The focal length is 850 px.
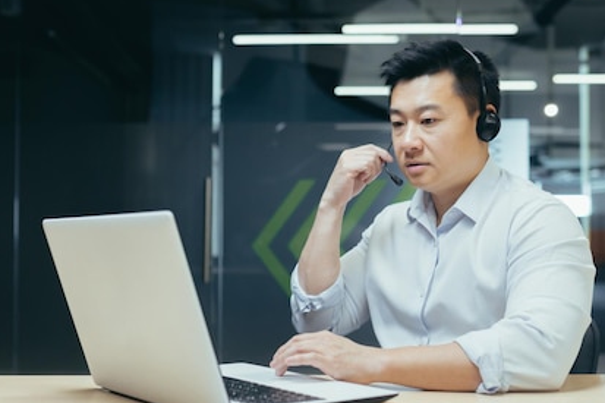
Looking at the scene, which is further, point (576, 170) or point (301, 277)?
point (576, 170)

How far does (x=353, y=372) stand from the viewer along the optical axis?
147cm

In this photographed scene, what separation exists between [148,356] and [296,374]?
37cm

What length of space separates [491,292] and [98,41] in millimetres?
3019

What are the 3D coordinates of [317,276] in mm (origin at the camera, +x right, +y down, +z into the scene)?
(35, 178, 2036)

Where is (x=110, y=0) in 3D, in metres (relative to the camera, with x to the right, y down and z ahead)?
(-0.97, -1.01, 4.32)

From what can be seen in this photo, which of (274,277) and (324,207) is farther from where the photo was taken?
(274,277)

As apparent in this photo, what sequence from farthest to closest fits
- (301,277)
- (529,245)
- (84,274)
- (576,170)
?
1. (576,170)
2. (301,277)
3. (529,245)
4. (84,274)

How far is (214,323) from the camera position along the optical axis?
4278 millimetres

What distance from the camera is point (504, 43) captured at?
4.29 metres

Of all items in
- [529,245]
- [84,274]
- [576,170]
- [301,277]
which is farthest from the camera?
[576,170]

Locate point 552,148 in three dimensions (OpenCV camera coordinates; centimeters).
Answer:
(124, -26, 424)

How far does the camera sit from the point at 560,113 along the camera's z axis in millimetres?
4250

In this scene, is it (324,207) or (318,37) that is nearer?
(324,207)

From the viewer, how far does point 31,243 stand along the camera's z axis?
170 inches

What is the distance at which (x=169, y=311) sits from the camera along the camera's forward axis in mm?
1155

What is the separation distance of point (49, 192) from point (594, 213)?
272cm

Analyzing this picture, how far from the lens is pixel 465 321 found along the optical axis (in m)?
1.88

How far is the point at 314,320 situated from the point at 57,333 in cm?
261

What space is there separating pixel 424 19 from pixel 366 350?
123 inches

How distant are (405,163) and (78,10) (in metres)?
2.88

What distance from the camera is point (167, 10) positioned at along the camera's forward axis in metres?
4.31

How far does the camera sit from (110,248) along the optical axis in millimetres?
1275
